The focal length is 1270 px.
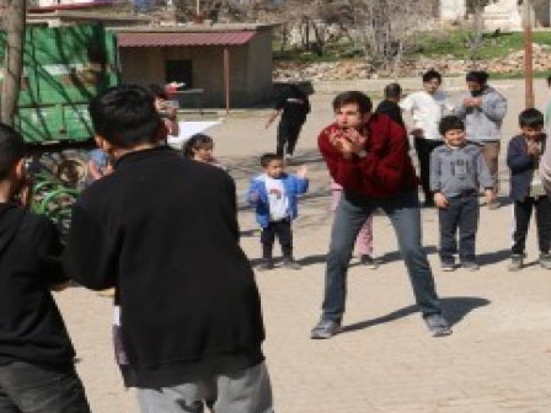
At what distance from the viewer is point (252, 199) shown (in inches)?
479

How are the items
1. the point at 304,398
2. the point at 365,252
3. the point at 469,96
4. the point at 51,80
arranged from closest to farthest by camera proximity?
1. the point at 304,398
2. the point at 365,252
3. the point at 469,96
4. the point at 51,80

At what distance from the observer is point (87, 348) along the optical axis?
9423 millimetres

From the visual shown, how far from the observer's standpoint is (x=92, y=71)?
24.5 metres

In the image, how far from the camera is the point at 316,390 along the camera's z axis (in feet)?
25.1

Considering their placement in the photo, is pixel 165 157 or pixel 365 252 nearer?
pixel 165 157

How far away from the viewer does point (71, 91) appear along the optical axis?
24262mm

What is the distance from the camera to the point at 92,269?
421cm

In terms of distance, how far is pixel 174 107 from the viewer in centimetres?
1413

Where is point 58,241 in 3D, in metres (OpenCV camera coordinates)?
(-0.73, 0.12, 4.42)

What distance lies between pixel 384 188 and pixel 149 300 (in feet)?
15.3

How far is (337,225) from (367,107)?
2.90ft

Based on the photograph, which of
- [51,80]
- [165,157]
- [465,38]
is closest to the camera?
[165,157]

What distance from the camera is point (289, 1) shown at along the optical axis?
58488mm

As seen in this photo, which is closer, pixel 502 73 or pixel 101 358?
pixel 101 358

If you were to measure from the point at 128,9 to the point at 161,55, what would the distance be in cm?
1373

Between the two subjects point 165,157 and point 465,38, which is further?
point 465,38

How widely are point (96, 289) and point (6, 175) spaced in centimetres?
53

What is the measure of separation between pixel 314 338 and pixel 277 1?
51.5 m

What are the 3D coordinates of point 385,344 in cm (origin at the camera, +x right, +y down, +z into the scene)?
(77, 97, 883)

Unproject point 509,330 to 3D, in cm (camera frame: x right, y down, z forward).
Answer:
(167, 88, 895)

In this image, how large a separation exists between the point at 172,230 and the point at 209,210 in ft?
0.44

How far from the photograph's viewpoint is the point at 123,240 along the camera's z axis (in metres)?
4.17
